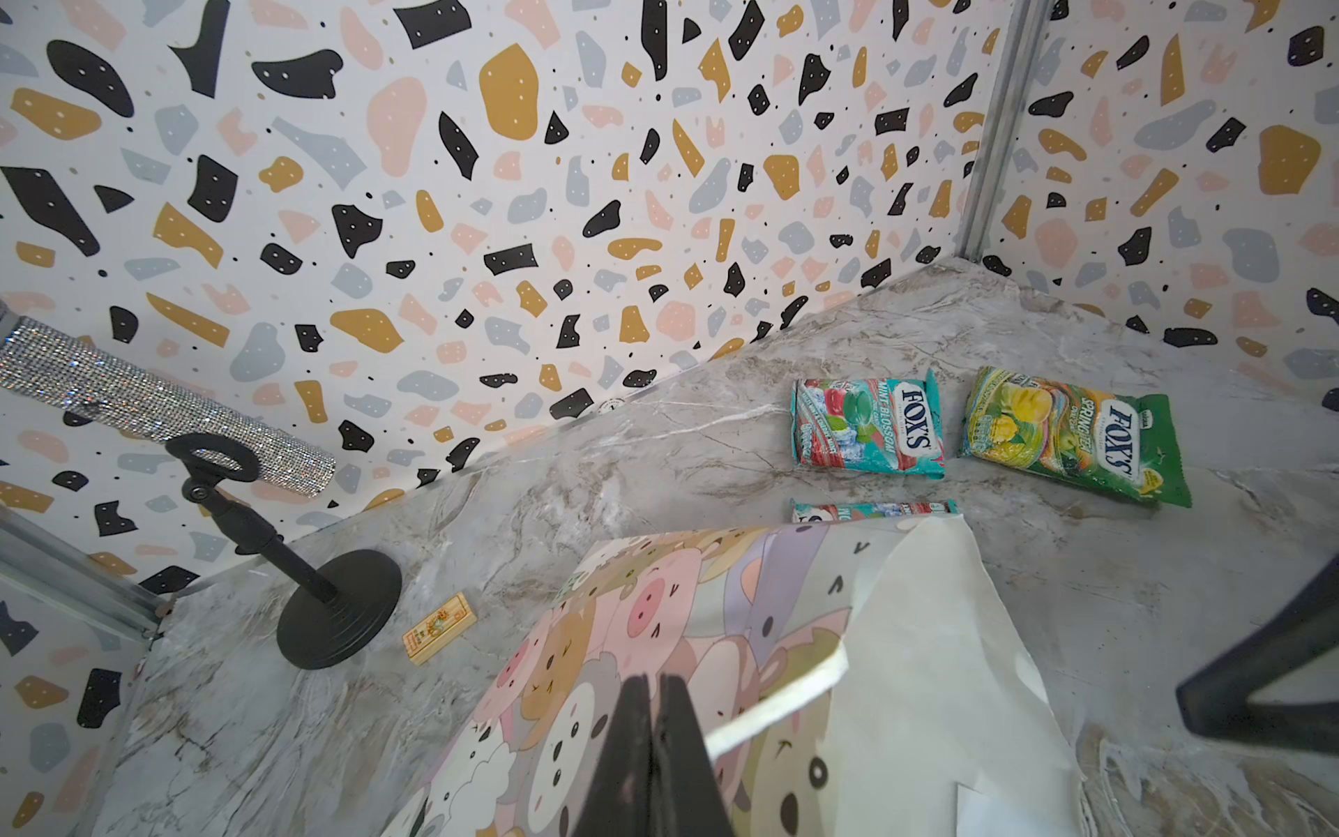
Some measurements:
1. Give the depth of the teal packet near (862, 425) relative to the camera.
47.1 cm, roughly.
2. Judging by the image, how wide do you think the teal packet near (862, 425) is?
Something like 14.6 cm.
